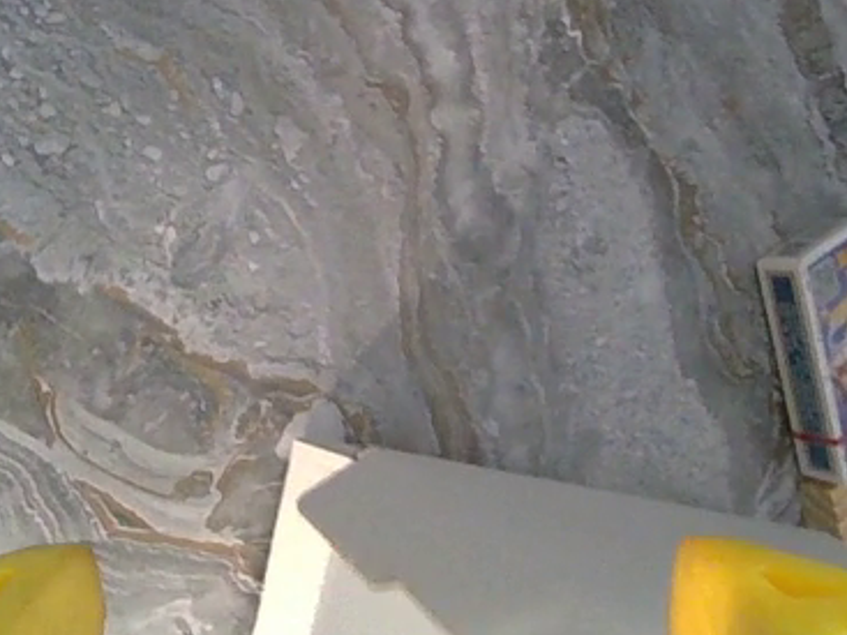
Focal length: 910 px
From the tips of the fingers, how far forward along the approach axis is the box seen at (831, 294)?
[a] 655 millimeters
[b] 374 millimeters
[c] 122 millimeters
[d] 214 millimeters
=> d
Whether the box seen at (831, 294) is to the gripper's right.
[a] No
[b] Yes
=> b
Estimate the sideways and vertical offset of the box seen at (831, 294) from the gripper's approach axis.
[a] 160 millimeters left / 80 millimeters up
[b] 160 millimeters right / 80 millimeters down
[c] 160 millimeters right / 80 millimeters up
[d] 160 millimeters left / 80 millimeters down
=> b
